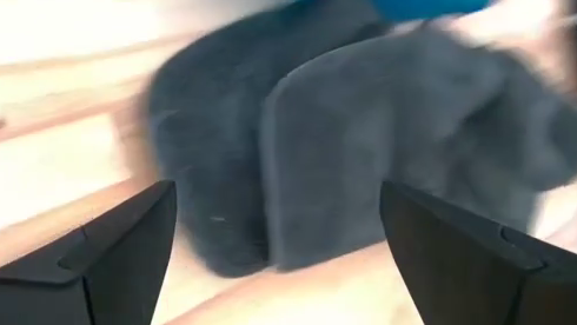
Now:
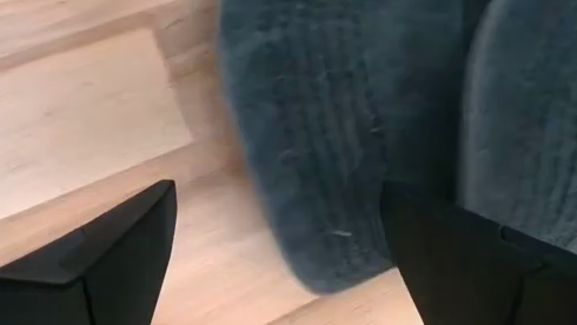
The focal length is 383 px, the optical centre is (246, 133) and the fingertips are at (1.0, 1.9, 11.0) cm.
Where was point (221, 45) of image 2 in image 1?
[147, 121]
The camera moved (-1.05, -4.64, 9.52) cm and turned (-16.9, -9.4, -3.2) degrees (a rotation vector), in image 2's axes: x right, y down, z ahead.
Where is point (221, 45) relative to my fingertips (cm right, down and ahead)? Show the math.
In image 1: (147, 121)
Lens distortion: small
Without the rotation = (147, 121) rotated by (16.9, 9.4, 3.2) degrees = (213, 1)
Disparity in y = 1 − 45 = -44 px
Pixels from centre = 1 − 133 = -132 px
Depth = (focal length × move down − pixels from centre × move ahead) ÷ disparity = (383 × (-4.64) − (-132) × 9.52) ÷ (-44) = (-1777.12 − (-1256.64)) ÷ (-44) = -520.48 ÷ (-44) = 11.8 cm
Right of the camera = (x − centre x) × depth ÷ focal length = (221 − 246) × 11.8 ÷ 383 = -0.8 cm
Down from the camera = (y − centre y) × depth ÷ focal length = (45 − 133) × 11.8 ÷ 383 = -2.7 cm
Offset = (right, down, depth) − fingertips = (-0.8, -2.7, 11.8) − (1.0, 1.9, 11.0) = (-1.8, -4.6, 0.8) cm
Would the fingertips close on that exact spot? no
